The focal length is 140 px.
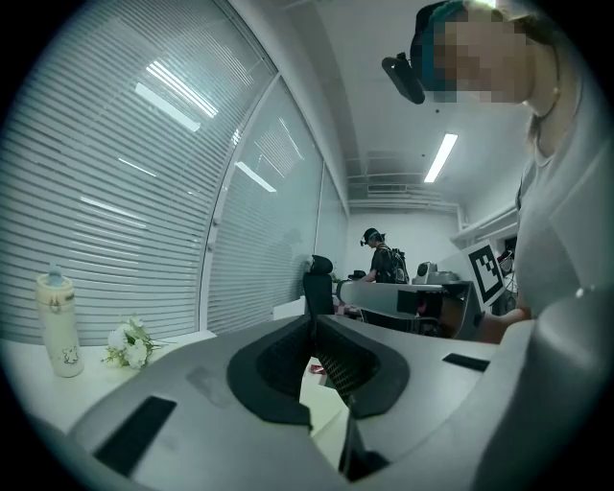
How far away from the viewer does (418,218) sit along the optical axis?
10.242 feet

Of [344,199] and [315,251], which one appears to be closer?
[315,251]

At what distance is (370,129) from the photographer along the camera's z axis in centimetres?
191.3

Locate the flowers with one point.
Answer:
(129, 346)

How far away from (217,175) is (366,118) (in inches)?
95.13

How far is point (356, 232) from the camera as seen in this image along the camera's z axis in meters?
3.54

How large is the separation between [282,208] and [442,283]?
0.91 metres

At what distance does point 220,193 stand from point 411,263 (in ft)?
12.40

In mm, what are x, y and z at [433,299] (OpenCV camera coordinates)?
(110, 50, 102)

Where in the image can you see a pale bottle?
[57, 322]

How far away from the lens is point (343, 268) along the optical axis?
3391mm

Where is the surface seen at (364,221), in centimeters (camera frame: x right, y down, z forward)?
(139.0, -59.9, 354.3)

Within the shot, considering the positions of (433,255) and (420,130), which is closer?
(420,130)

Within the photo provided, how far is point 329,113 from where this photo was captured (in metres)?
1.71

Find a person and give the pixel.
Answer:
[385, 259]

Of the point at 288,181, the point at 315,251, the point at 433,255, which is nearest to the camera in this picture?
the point at 288,181

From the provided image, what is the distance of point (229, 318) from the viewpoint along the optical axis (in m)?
0.57

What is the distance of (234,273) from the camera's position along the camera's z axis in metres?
0.60

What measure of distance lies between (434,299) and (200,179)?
0.67 meters

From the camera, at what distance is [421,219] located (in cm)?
309.5
